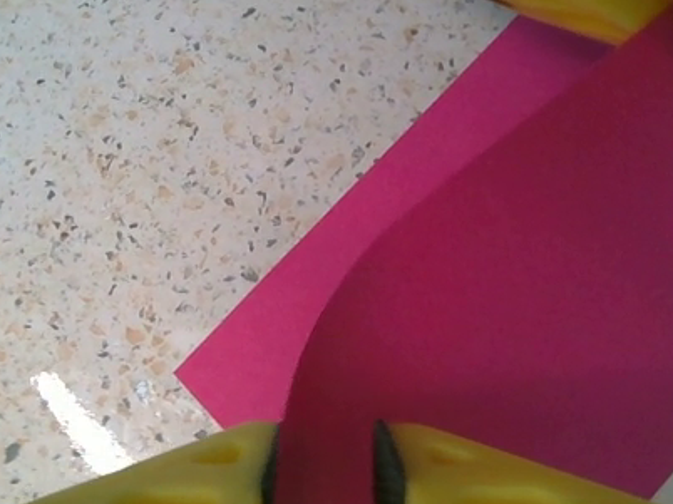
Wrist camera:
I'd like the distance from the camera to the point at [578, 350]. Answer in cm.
11.7 centimetres
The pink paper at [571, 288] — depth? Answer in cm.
11.2 centimetres
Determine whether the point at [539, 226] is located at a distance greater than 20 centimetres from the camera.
no
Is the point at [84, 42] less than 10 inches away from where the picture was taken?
yes
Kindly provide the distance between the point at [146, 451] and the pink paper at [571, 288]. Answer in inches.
4.2 inches
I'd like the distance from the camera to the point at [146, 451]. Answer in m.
0.158 metres
